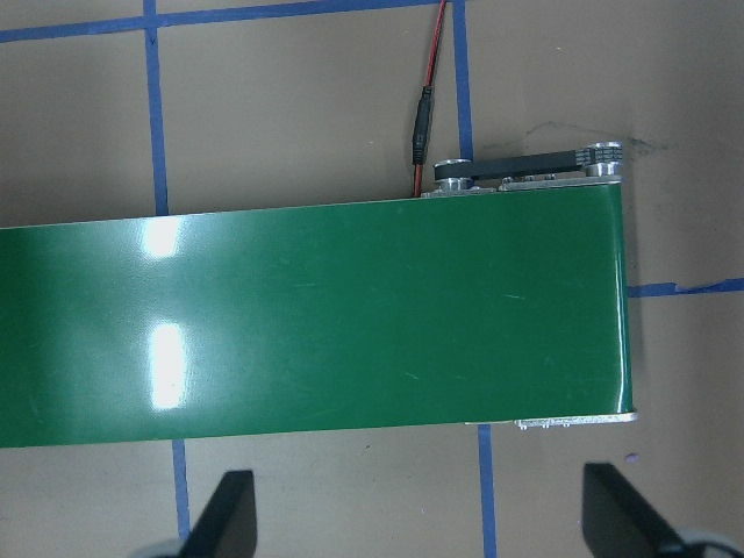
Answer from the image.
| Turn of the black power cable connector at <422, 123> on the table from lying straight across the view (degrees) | 83 |
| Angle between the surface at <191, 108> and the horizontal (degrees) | 0 |
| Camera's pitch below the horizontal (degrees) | 87 |
